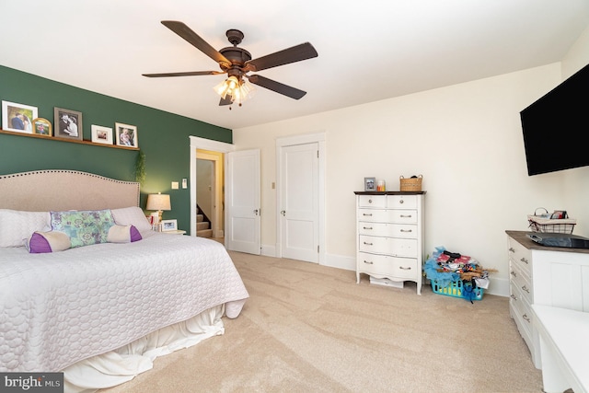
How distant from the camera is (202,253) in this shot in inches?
86.6

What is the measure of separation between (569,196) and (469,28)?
76.6 inches

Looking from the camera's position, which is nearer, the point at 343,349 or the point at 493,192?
the point at 343,349

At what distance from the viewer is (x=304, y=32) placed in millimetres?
2092

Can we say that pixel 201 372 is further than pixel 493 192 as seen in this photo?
No

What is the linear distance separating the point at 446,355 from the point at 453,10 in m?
2.51

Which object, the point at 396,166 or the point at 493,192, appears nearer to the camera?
the point at 493,192

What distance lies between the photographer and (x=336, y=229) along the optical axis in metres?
4.11

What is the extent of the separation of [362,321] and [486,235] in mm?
1903

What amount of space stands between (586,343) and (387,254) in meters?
2.01

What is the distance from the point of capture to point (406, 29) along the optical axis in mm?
2053

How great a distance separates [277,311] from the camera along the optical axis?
2551mm

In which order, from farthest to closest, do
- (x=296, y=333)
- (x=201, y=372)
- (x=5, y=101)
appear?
(x=5, y=101) > (x=296, y=333) > (x=201, y=372)

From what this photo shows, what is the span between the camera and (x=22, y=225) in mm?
2293

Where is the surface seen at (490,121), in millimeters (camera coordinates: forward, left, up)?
(2975, -2282, 880)

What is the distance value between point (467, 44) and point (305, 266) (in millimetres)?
3412

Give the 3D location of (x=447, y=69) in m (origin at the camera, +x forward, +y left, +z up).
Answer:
(2.74, -1.65, 1.37)

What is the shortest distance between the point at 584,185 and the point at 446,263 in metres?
1.37

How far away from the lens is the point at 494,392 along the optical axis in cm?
150

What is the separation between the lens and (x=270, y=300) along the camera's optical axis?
9.25 ft

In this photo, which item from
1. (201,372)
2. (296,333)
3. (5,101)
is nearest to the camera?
(201,372)

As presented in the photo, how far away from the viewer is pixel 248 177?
5.05 m

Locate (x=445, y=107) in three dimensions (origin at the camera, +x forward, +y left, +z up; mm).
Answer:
(3223, -1914, 1128)
